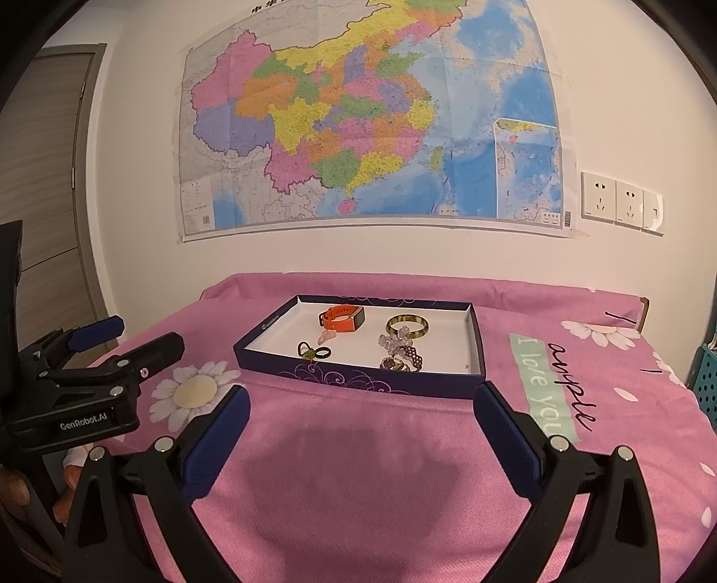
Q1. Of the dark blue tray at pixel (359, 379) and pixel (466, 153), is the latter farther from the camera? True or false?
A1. true

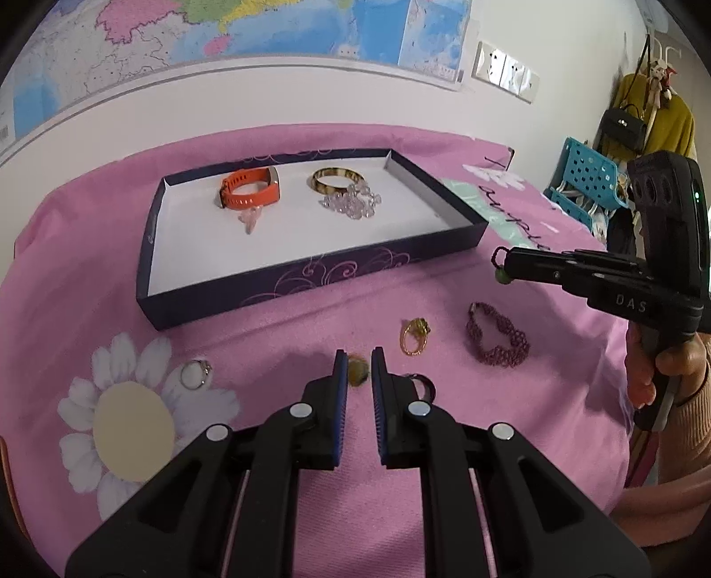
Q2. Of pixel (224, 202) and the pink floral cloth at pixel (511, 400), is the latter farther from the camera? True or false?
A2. false

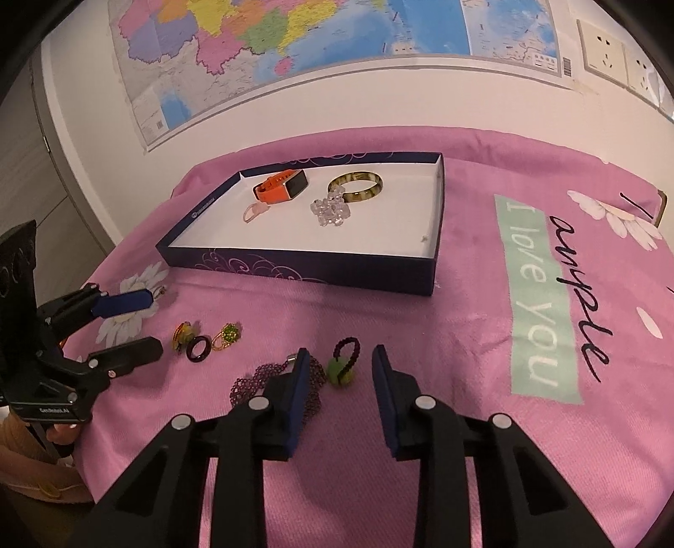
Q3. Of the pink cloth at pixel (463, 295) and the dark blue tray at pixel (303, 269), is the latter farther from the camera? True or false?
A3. true

